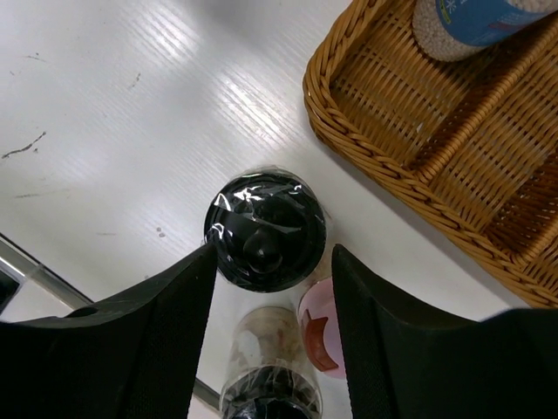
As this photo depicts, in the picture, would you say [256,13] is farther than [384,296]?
Yes

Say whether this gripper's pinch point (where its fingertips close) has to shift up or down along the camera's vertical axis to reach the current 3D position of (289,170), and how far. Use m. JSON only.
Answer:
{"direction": "up", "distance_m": 0.048}

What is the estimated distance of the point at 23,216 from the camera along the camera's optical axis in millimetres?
274

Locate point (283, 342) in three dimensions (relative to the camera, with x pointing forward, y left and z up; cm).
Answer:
(22.9, 0.2, -9.1)

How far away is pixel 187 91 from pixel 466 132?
20.0 cm

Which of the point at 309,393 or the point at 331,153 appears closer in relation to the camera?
the point at 309,393

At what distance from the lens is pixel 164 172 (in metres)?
0.271

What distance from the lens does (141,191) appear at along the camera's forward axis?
0.273 m

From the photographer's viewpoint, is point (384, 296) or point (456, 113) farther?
point (456, 113)

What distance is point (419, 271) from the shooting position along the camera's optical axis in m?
0.287

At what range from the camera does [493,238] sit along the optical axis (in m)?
0.258

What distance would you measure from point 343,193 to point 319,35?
123mm

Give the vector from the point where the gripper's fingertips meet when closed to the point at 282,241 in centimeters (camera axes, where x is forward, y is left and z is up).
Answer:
(1.4, -0.4, 0.3)

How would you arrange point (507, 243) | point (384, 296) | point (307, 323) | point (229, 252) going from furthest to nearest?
point (507, 243), point (307, 323), point (229, 252), point (384, 296)

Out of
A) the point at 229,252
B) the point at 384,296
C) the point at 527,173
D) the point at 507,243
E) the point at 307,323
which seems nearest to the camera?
the point at 384,296

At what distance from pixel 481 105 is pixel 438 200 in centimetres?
6.4

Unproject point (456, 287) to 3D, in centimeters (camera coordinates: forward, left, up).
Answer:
(29.0, -14.5, -6.9)

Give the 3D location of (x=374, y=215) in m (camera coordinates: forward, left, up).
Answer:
(0.280, -0.072, -0.007)

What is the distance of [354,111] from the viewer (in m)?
0.260

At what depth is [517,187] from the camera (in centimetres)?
27.0

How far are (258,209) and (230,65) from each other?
5.91 inches

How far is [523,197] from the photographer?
0.264m

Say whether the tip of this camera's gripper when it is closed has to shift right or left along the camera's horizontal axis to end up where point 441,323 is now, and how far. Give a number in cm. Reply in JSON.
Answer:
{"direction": "right", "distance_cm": 3.6}

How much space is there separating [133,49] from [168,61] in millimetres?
28

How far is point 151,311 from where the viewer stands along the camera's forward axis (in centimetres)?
8.0

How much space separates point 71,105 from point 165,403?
0.838 feet

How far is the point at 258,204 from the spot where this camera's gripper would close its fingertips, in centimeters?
2.6
